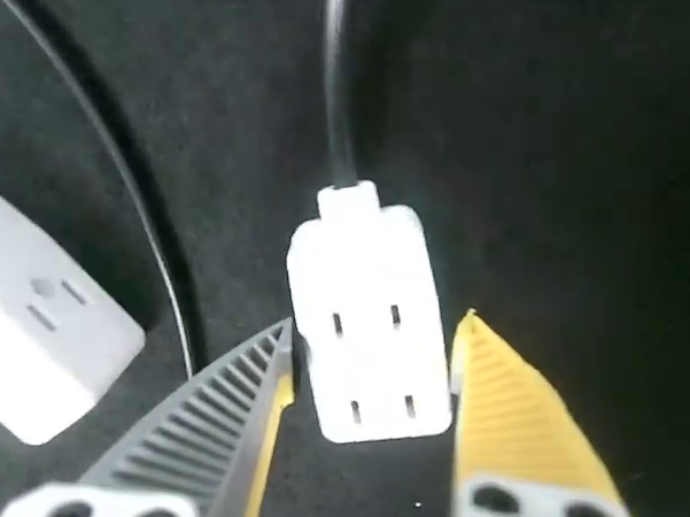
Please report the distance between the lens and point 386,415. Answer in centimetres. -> ~11.0 cm
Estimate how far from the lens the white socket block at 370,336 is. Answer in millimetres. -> ~104 mm
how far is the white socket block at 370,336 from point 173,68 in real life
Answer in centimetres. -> ~6.7 cm
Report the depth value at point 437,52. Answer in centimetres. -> ~10.5 cm
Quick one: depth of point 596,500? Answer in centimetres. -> ~7.2 cm
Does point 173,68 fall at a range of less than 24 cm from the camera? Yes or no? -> yes
